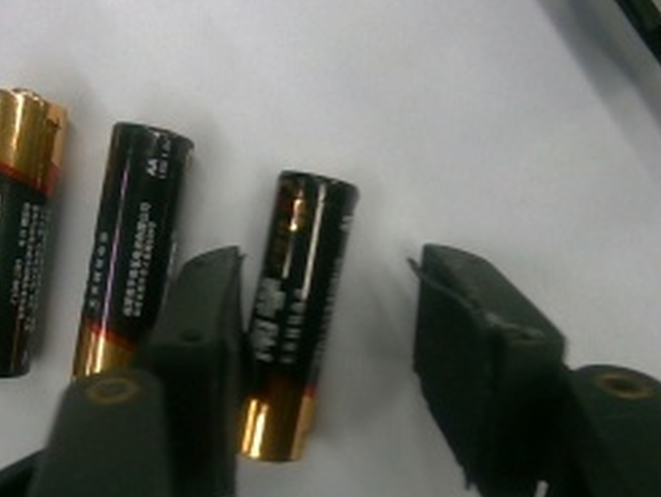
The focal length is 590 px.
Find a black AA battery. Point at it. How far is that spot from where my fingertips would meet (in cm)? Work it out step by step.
Where the fingertips would meet: pixel (333, 352), depth ≈ 11.2 cm
Black AA battery: pixel (152, 152), depth ≈ 9.8 cm
Ahead = object depth - fingertip depth = 9.8 - 11.2 = -1.4 cm
Right of the fingertips ≈ -3.1 cm
Down from the fingertips ≈ -3.4 cm
Total distance = √(ahead² + right² + down²) = √((-1.4)² + (-3.1)² + (-3.4)²) = 4.8 cm
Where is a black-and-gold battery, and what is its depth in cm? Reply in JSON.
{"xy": [20, 136], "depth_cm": 9.8}
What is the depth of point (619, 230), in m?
0.11
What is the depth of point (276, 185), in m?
0.10
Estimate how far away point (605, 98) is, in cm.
10.5
